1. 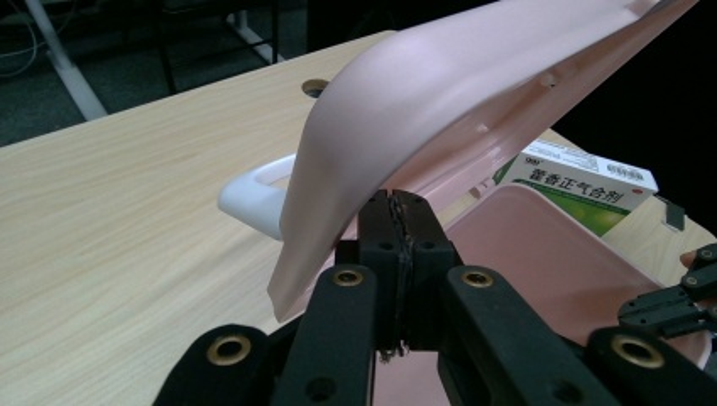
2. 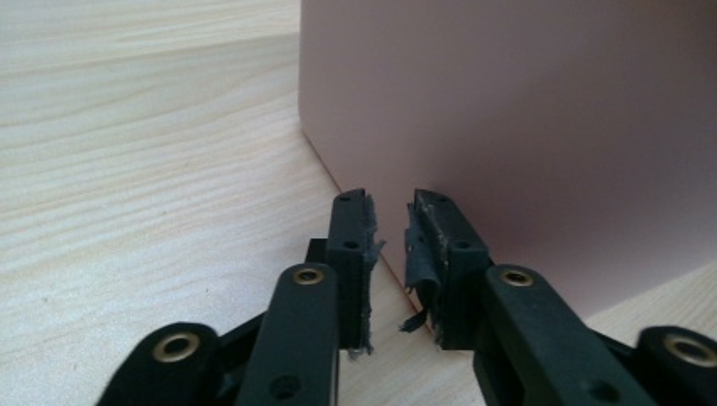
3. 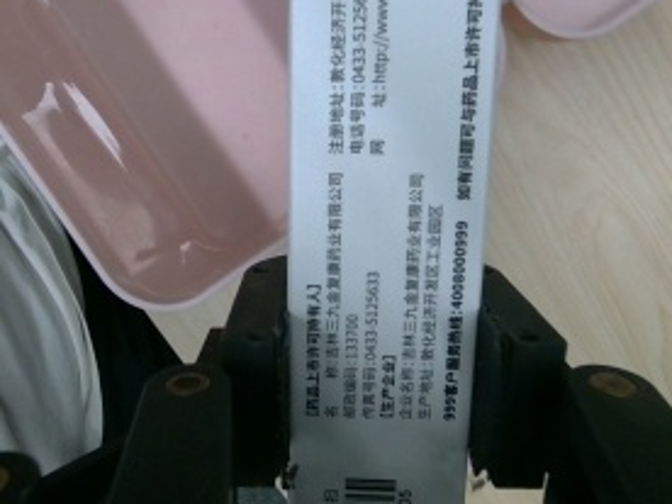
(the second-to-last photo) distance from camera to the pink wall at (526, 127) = 7.2 cm
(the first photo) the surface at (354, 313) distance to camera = 6.3 cm
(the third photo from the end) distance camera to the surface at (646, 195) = 36.8 cm
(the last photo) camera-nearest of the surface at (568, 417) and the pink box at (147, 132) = the surface at (568, 417)
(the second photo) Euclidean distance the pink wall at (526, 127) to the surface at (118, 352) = 13.7 cm
